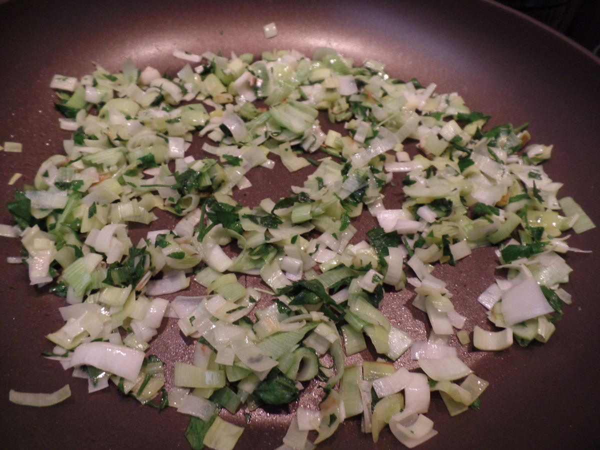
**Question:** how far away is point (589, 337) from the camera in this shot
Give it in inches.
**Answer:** 8.9 inches

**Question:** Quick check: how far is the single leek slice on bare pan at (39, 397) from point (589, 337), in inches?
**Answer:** 9.5 inches

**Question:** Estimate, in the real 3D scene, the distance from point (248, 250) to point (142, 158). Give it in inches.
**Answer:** 3.2 inches

